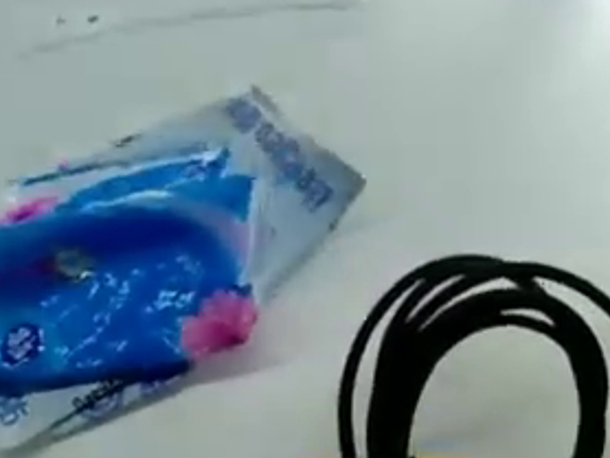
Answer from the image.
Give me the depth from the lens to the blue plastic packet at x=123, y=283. 19.0 centimeters.
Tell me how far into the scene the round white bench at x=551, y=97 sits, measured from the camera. 32.8 centimeters.
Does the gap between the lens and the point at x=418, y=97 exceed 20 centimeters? Yes.
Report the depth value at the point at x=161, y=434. 17.7 centimeters.
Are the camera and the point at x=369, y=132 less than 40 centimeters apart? Yes.
